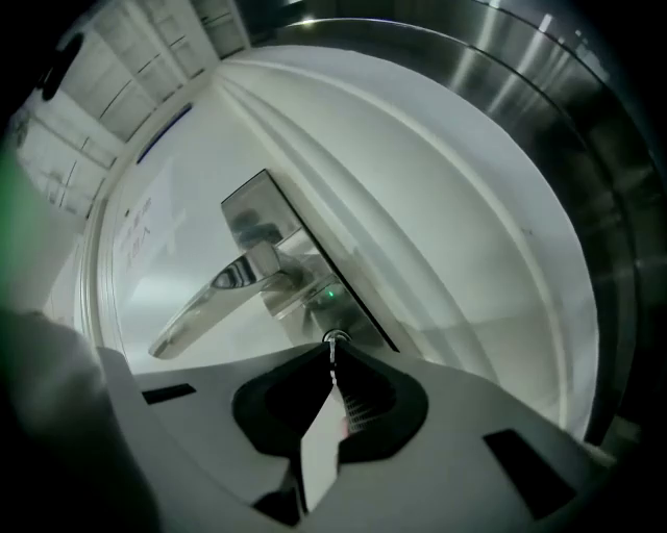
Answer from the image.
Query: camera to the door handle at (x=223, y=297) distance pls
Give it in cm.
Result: 7.5
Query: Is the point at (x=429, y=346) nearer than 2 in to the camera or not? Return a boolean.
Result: False
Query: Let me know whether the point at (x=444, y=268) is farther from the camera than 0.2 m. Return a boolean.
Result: False
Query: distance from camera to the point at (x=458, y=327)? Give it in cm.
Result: 8.8
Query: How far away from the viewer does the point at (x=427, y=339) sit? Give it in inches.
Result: 3.8
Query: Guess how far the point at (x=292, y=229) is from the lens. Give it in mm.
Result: 137
